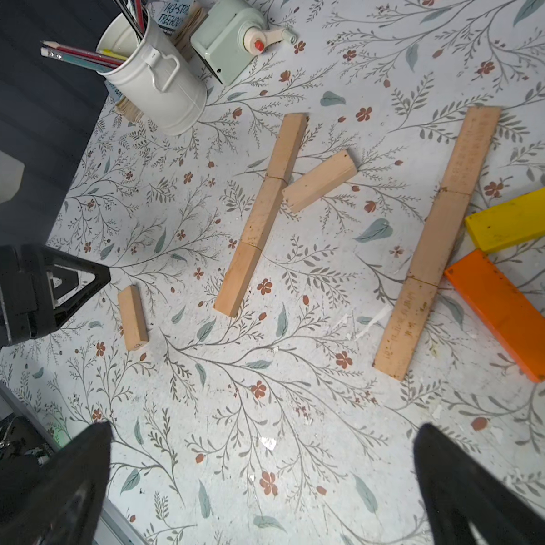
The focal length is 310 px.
Suppose someone mistakenly exchanged the positions of the orange block at (512, 316) and the tan stem at (256, 221). Would the tan stem at (256, 221) end up on the left or right of the orange block at (512, 316) from this camera's view? Return JSON.
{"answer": "right"}
Moving your eyes upward from the bottom of the picture, which do you hit first: the tan stem at (256, 221) or the orange block at (512, 316)? Return JSON.
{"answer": "the orange block"}
If the camera moved only as far as the orange block at (512, 316) is away, would it still fall short of the tan stem at (256, 221)? Return JSON.
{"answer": "yes"}
In this photo, which edge of the orange block at (512, 316) faces toward the tan stem at (256, 221): right or left? Return JSON.
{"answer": "left"}
A time-of-flight sensor at the camera times light round trips. Which gives the shorter round trip: the orange block at (512, 316) or the tan stem at (256, 221)? Return JSON.
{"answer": "the orange block"}
